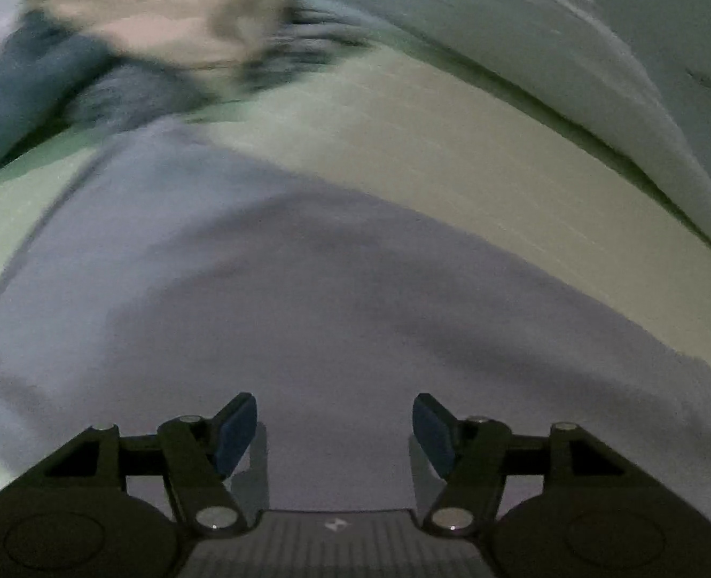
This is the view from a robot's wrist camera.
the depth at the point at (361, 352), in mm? 201 mm.
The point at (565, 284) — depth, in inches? 10 in.
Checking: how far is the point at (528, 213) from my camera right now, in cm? 28 cm.
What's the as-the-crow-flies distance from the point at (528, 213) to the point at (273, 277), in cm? 20 cm.
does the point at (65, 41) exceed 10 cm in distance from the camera Yes.
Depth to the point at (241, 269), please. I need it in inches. 9 in.
